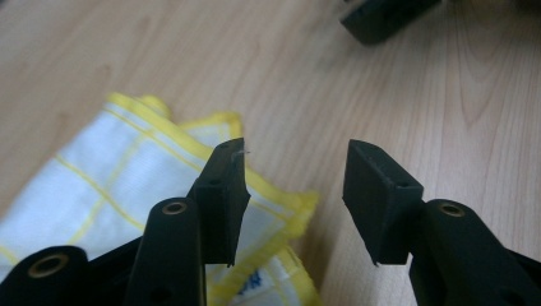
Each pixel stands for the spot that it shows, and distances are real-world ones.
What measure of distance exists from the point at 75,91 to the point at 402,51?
0.688 feet

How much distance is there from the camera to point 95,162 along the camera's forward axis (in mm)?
136

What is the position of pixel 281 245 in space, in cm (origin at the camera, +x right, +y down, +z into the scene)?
(0.5, 3.8, 11.4)

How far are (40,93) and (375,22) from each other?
0.695 feet

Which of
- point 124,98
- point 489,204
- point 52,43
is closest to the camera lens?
point 489,204

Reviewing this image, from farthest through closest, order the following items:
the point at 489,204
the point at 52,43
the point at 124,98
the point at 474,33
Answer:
the point at 52,43
the point at 474,33
the point at 124,98
the point at 489,204

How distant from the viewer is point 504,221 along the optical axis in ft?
0.389

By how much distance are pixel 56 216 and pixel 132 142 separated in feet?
0.163

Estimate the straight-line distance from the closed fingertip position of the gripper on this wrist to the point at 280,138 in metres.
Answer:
0.039

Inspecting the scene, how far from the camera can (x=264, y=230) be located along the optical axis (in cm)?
11.6

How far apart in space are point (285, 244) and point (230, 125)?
0.229 ft

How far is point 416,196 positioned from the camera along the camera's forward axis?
0.230ft

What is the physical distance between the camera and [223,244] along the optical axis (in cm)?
7.6

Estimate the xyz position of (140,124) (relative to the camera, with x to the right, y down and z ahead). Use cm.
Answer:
(-6.3, -1.4, 13.6)

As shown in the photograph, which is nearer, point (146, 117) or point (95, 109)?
point (146, 117)

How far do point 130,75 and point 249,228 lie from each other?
134 millimetres

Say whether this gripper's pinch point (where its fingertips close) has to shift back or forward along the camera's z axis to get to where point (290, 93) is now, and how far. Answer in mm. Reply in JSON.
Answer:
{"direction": "forward", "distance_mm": 49}

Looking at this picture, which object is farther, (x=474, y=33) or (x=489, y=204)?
(x=474, y=33)

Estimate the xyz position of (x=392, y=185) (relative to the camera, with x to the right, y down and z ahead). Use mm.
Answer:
(32, 8, 71)

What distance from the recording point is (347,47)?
0.173 metres

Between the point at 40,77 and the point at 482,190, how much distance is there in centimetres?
27.4

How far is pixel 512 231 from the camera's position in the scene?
0.117 m

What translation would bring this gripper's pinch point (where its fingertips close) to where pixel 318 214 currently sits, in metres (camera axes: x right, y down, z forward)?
(0.012, 0.022, 0.016)

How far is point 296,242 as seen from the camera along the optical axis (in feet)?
0.405

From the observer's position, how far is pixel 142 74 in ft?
0.592

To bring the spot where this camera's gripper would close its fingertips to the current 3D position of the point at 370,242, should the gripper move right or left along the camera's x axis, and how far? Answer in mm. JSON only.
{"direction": "right", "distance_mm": 19}
